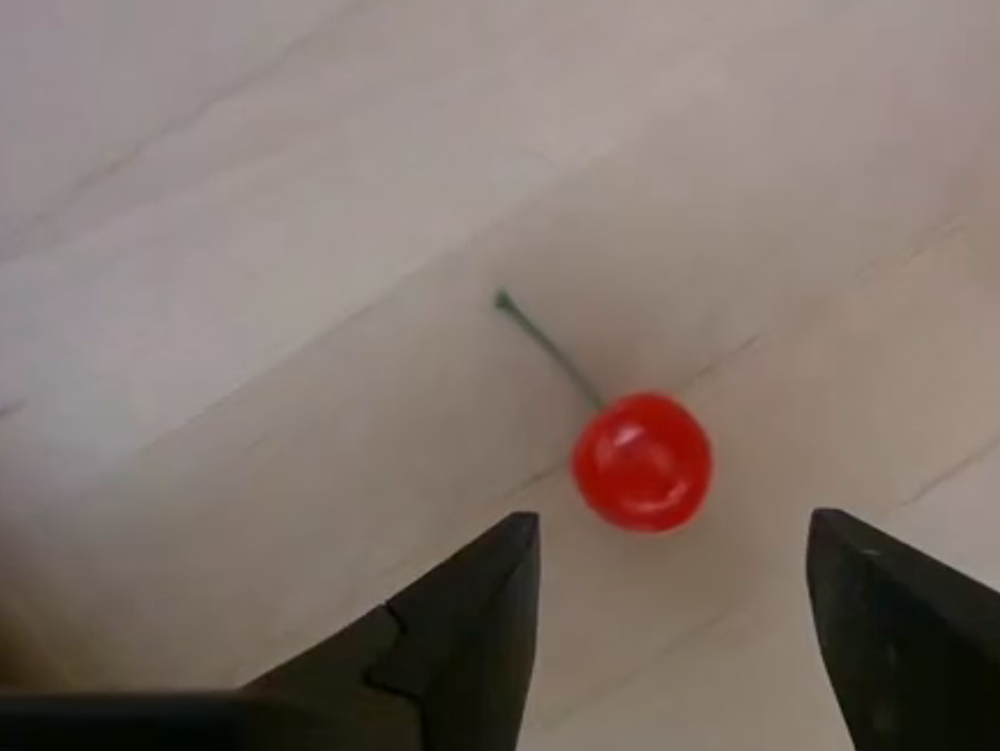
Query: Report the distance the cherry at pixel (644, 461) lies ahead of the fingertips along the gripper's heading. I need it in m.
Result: 0.025 m
